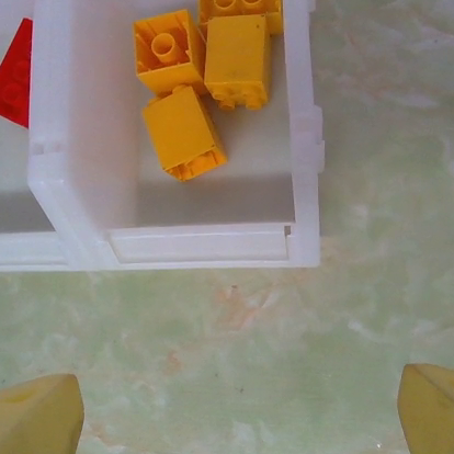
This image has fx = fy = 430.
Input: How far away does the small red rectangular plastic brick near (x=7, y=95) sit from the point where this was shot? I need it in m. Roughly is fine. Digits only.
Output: 0.27
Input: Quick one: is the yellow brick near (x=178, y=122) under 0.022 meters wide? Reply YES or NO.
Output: NO.
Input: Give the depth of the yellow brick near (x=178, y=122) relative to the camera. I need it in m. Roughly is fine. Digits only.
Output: 0.23
